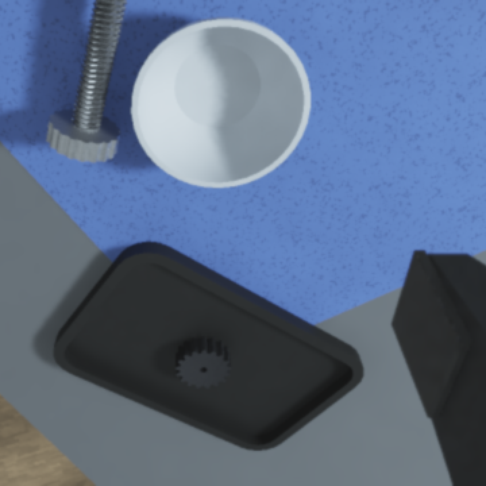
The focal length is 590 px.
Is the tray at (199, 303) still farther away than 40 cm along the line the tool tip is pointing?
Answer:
Nope
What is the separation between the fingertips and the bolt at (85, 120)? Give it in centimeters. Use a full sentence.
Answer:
Measured at the fingertips, my distance to the bolt at (85, 120) is 22.9 cm.
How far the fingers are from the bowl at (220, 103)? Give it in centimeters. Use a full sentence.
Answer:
The gap from the gripper tips to the bowl at (220, 103) is around 24.5 cm.
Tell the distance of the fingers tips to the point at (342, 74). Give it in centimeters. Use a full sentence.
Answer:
The separation between the fingertips and the point at (342, 74) measures 25.9 cm.
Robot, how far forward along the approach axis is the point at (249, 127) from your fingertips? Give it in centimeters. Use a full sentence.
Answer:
Depth-wise, along the approach, the point at (249, 127) lies in front of the fingers by 22.9 cm.
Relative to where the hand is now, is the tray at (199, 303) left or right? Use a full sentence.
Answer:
With the gripper as reference, the tray at (199, 303) sits to the right.
